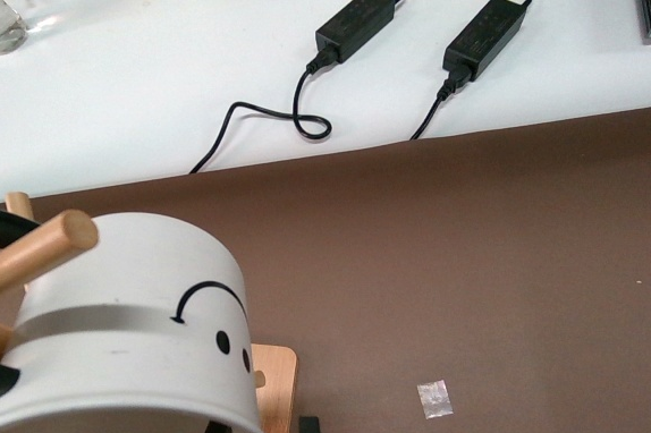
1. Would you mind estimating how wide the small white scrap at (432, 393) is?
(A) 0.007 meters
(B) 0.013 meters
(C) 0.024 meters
(C) 0.024 meters
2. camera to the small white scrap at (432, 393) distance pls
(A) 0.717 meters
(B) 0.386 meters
(B) 0.386 meters
